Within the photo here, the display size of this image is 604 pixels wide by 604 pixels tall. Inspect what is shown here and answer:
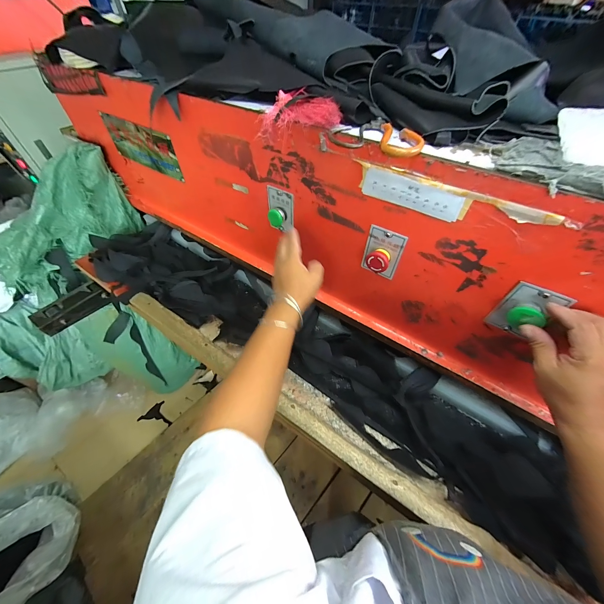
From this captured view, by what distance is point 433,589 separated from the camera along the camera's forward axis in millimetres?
180

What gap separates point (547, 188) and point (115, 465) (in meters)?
1.89

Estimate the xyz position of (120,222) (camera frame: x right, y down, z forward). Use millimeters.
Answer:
(-583, -256, 820)

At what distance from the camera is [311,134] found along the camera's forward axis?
1.194 feet

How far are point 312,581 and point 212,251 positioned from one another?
703 mm

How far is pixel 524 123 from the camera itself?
336mm

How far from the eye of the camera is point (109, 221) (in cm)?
81.4

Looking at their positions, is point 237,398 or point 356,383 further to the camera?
point 356,383

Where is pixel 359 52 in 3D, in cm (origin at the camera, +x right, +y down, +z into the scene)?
(9.2, -39.9, 40.9)

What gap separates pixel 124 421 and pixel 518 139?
187.2 cm

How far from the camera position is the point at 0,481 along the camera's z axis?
1.20 metres

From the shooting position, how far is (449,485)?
0.41 m

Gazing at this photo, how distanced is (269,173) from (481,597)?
0.55 meters

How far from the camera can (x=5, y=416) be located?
122.6 cm

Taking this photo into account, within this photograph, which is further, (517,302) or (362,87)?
(362,87)

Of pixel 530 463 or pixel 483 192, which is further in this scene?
pixel 530 463

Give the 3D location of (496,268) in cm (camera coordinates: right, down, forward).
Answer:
(25.8, -4.4, 33.8)

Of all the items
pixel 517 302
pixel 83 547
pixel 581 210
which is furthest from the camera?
pixel 83 547

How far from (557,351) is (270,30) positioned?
0.66m

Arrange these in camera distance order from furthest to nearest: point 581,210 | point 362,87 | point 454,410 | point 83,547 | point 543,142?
point 83,547, point 454,410, point 362,87, point 543,142, point 581,210

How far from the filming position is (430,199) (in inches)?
13.03

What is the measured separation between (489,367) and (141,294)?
766 mm

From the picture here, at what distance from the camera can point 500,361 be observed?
430 millimetres
